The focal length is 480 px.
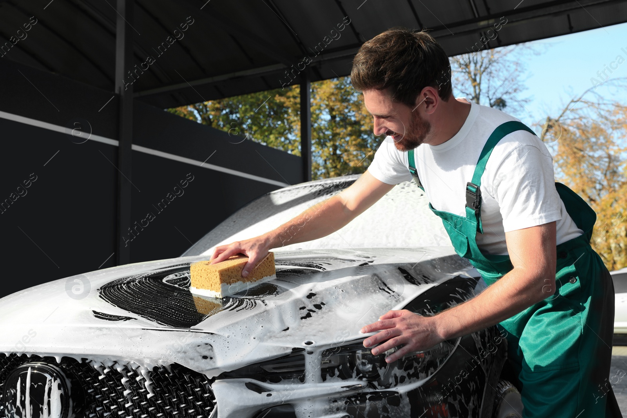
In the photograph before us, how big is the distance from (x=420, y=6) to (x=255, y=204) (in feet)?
12.7

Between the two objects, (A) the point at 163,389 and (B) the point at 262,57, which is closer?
(A) the point at 163,389

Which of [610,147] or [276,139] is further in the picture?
[276,139]

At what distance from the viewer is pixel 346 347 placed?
1.16 metres

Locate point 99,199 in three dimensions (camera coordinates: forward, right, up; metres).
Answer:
(4.46, -2.01, 0.09)

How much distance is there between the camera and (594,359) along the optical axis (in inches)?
57.3

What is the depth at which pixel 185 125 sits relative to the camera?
5621 millimetres

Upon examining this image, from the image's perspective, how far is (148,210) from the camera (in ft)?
16.6

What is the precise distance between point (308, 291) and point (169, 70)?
7.76m

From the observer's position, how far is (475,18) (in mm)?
5621

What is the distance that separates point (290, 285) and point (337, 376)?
347 mm

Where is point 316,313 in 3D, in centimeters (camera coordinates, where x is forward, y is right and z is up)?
(123, 1, -27)

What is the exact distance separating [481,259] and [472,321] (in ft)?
1.35

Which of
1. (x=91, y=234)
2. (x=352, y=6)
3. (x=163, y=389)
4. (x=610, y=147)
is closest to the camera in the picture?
(x=163, y=389)

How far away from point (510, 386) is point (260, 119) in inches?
654

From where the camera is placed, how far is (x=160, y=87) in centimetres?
904

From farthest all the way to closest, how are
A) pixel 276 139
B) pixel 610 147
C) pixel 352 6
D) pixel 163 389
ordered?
pixel 276 139, pixel 610 147, pixel 352 6, pixel 163 389

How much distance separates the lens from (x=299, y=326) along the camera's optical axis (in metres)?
1.18

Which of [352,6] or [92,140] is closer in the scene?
[92,140]

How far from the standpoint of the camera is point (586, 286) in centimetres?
151

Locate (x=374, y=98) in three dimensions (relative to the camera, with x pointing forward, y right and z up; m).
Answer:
(1.59, 0.20, 0.37)

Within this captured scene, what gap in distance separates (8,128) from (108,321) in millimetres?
3293

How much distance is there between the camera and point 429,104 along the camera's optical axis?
157 centimetres
